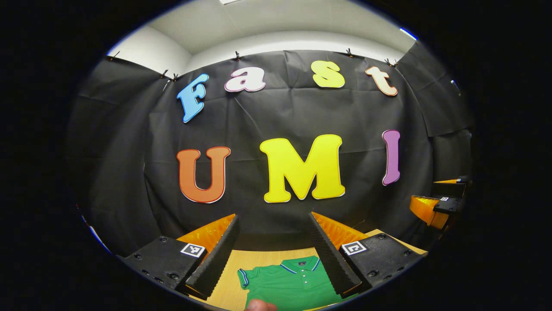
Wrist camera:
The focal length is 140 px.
Guess how far pixel <173, 140> is from the lens. Tell me briefly. -> 22.4 in, roughly.
Find the depth of pixel <336, 210>. Tell me briefly. -> Somewhere near 19.7 in.
If I'm looking through this camera, how far away is pixel <236, 209>? Tell me briefly. -> Roughly 20.6 in from the viewpoint.
